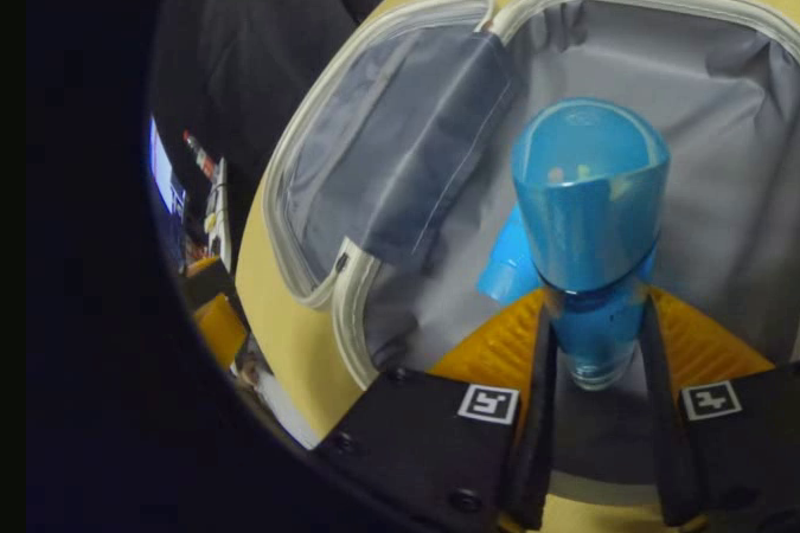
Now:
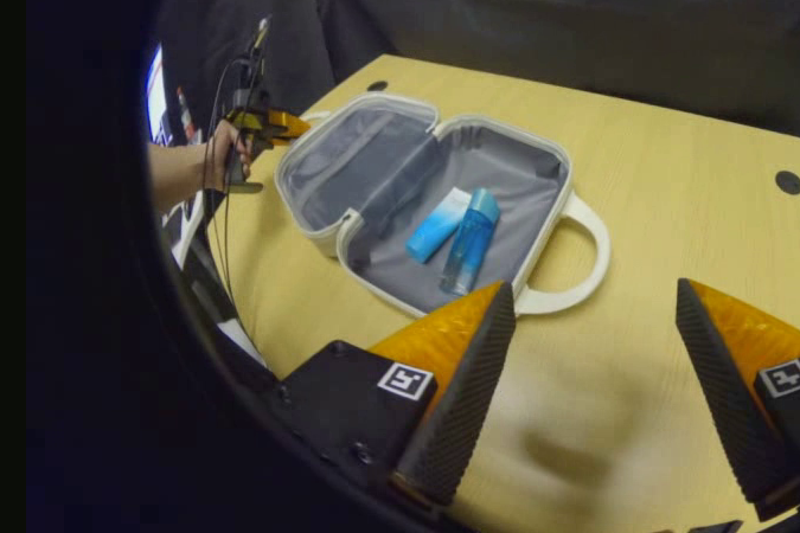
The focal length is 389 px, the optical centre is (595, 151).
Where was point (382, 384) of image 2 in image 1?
on the gripper
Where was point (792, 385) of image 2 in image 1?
on the gripper
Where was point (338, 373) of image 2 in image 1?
on the gripper
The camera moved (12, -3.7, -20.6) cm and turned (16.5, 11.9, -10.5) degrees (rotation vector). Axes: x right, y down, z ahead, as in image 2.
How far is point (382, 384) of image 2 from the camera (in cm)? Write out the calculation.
Match in image 1: it moves with the camera, so can't triangulate
Estimated depth ≈ 6.7 cm
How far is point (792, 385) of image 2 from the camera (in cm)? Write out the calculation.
Match in image 1: it moves with the camera, so can't triangulate
Estimated depth ≈ 6.8 cm
